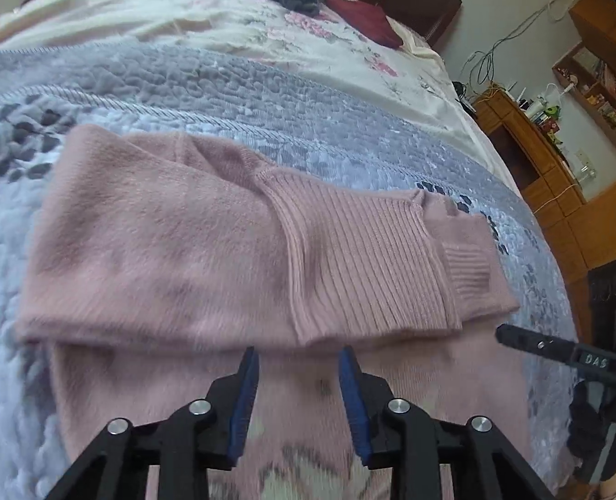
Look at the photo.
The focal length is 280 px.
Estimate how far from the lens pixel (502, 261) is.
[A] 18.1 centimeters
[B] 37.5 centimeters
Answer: [B]
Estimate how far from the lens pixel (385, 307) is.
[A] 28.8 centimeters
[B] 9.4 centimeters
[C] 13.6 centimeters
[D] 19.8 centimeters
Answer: [D]
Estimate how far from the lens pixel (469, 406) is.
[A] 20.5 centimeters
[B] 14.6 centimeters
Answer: [A]
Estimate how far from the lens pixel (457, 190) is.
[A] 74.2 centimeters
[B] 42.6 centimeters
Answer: [B]
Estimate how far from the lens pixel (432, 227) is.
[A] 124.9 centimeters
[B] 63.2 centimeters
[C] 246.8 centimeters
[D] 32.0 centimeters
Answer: [D]
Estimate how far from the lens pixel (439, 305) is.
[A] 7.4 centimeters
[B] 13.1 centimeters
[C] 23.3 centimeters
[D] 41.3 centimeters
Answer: [C]
